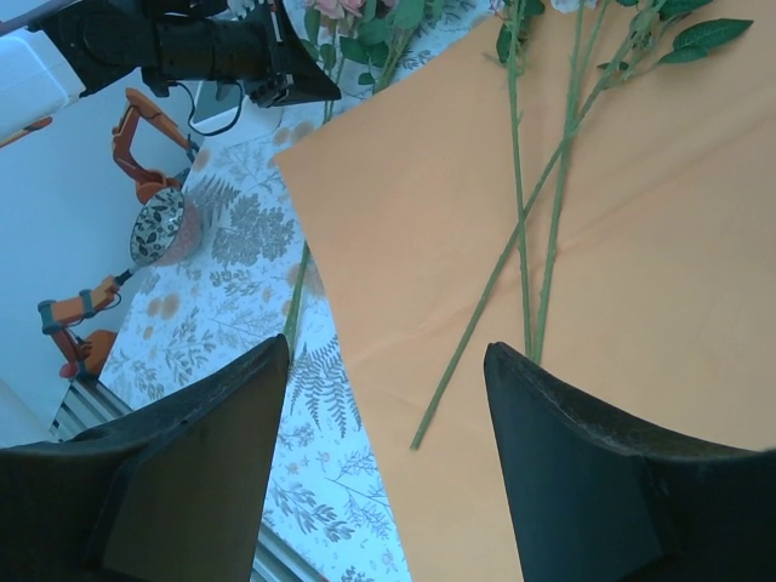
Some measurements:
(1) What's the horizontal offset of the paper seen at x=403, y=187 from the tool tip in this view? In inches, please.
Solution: For the paper seen at x=403, y=187: 0.5 in right.
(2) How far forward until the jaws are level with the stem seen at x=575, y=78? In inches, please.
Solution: Close to 13.5 in.
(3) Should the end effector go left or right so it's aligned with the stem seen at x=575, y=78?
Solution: Right, no doubt.
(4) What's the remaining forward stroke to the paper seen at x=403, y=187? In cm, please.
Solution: 32.6 cm.
